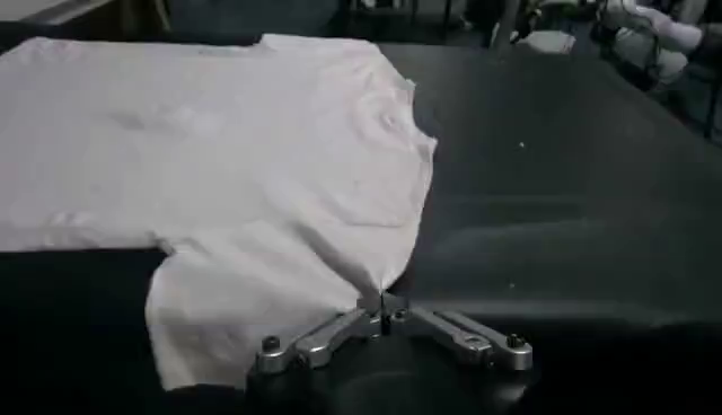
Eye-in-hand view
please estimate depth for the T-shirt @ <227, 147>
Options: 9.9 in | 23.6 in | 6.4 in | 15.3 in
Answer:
15.3 in
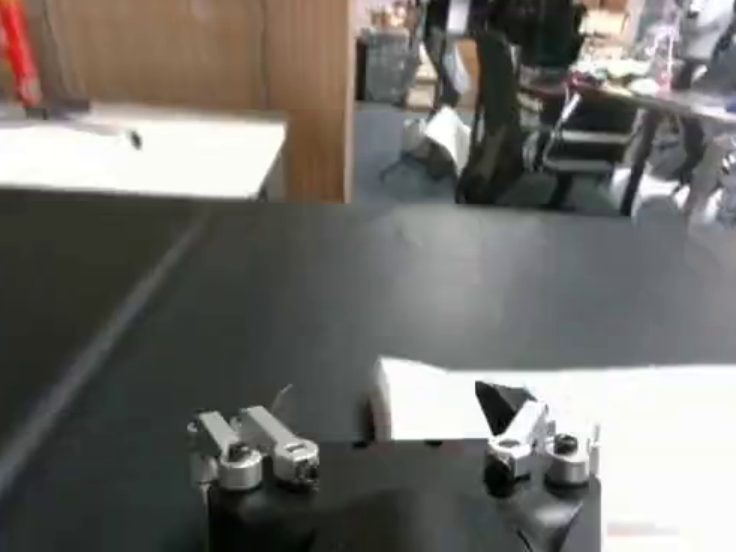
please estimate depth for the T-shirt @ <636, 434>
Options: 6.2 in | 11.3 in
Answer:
11.3 in
